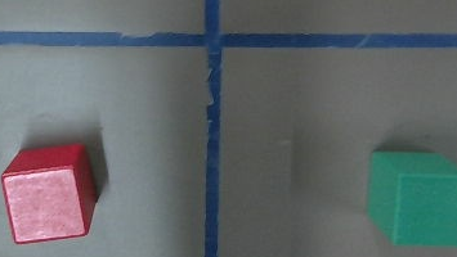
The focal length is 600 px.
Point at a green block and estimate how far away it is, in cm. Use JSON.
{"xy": [420, 202], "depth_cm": 37.0}
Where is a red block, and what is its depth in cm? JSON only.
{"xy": [50, 195], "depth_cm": 35.7}
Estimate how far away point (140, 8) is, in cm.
38.4
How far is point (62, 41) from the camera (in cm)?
38.8
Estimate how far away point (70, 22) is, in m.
0.386
